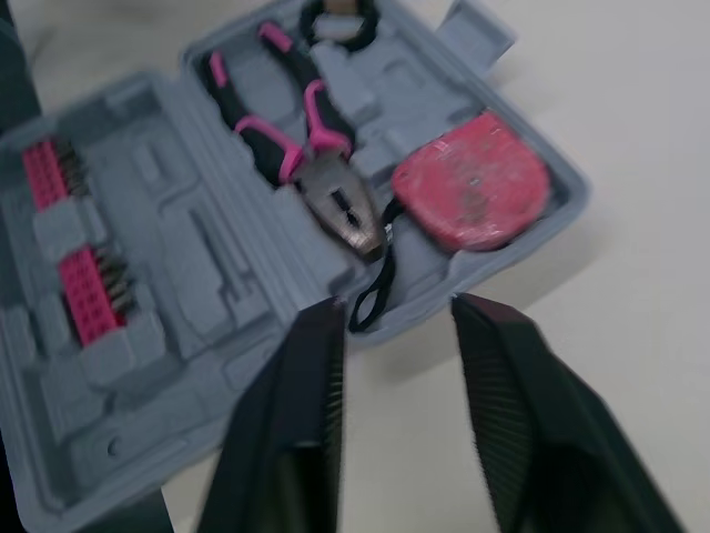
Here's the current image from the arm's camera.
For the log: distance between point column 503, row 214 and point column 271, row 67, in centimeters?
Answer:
My estimate is 15.6 centimeters.
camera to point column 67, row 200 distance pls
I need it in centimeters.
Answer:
Roughly 20.7 centimeters from the viewpoint.
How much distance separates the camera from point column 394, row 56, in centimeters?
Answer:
Point column 394, row 56 sits about 23.8 centimeters away.
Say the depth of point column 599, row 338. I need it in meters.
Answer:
I'd say 0.175 meters.
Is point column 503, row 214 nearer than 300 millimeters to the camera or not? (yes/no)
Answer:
yes
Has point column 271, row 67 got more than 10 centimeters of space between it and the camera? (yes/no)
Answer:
yes
